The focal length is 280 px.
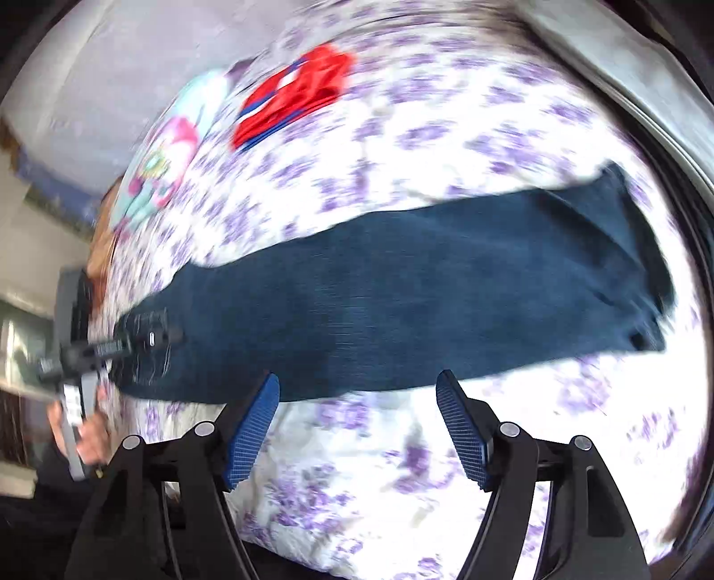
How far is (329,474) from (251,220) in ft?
0.963

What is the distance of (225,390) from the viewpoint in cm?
25.1

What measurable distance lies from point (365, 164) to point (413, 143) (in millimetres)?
54

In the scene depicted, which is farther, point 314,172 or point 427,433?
point 314,172

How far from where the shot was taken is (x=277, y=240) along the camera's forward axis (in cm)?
27.9

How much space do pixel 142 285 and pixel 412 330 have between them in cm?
58.0

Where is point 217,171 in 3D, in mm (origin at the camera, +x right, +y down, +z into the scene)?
(-265, -250, 428)

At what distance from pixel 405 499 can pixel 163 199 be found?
0.688 meters

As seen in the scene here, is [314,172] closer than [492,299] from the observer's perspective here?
No

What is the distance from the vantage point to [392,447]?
17.2cm

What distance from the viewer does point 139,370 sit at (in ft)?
1.072

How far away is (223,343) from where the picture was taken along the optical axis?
270 mm

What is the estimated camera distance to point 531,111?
0.186 metres

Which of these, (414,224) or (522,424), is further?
(414,224)

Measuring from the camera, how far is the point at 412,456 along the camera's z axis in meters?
0.164

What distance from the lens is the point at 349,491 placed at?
0.573 ft

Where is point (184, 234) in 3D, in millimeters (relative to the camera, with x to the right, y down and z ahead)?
(-311, -124, 412)
